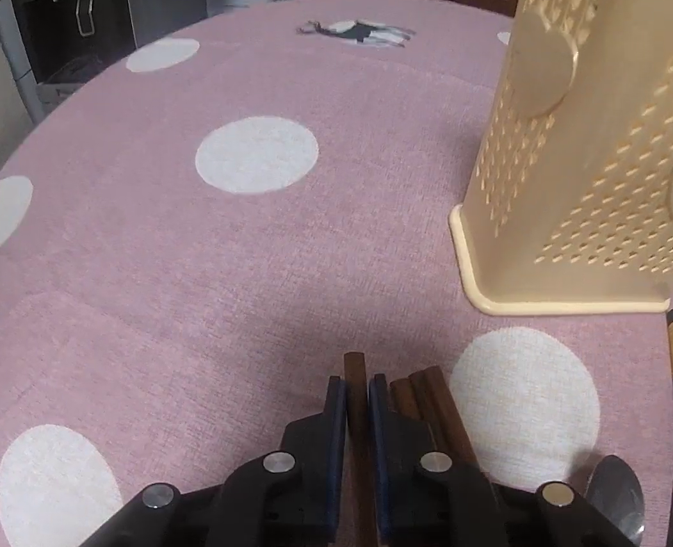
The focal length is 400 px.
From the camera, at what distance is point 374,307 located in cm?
15.9

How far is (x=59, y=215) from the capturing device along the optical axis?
18.4cm

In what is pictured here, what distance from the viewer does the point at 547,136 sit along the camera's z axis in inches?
3.75

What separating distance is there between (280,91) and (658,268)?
251 millimetres

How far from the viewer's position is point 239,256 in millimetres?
171

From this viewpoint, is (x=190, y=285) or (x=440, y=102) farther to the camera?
(x=440, y=102)

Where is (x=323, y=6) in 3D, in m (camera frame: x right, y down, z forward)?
(-0.018, -0.299, 0.366)

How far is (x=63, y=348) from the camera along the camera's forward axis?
5.57 inches

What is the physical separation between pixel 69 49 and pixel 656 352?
0.959 metres

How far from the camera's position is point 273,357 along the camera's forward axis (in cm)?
14.5

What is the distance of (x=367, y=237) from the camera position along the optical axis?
180 millimetres

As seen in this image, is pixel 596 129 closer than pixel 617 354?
Yes

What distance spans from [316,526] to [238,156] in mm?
193

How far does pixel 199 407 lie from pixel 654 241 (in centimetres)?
18.4

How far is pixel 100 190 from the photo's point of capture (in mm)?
195

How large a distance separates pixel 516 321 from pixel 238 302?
0.391ft

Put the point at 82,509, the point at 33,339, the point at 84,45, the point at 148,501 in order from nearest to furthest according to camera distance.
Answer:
the point at 148,501
the point at 82,509
the point at 33,339
the point at 84,45

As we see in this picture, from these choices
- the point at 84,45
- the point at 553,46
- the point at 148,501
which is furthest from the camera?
the point at 84,45

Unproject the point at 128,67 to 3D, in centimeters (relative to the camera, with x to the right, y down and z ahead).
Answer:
(-19.0, -18.6, 28.3)

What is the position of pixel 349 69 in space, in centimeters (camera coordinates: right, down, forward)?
(0.8, -15.7, 27.3)

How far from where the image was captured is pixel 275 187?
19.6 centimetres

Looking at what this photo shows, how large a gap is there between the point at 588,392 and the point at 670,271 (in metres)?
0.070

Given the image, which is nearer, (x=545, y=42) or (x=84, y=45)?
(x=545, y=42)
